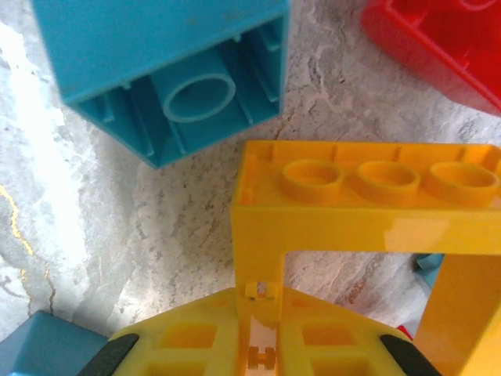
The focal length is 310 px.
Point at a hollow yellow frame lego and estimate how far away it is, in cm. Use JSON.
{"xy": [360, 211], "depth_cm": 5.5}
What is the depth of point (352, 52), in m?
0.08
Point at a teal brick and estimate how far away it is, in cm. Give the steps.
Position in the image: (172, 74)
Edge pixels: (57, 84), (285, 84)
Span in the image = 285 - 57 = 228 px
True span ~ 3.6 cm
Depth = focal length * true span / span in the image = 310 * 3.6 / 228 = 4.9 cm
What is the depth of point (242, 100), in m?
0.06
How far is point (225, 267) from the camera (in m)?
0.10
